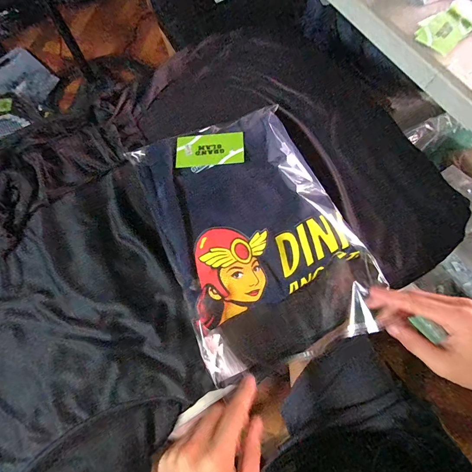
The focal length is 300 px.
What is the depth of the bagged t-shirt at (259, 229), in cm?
37.3
